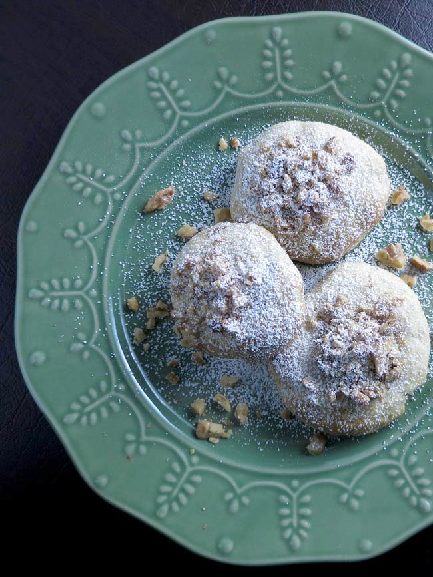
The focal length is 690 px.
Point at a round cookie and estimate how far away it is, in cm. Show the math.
Position in the image: (355, 353)
Opposite edges: (320, 430), (391, 273)
Size in pixels = √((391 − 320)² + (430 − 273)²) = 172 px
True size ≈ 6.7 cm
Distance from the camera = focal length × true size / size in pixels = 690 × 6.7 / 172 = 26.9 cm
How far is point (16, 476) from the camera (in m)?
0.30
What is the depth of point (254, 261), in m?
0.26
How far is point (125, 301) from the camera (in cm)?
29.5
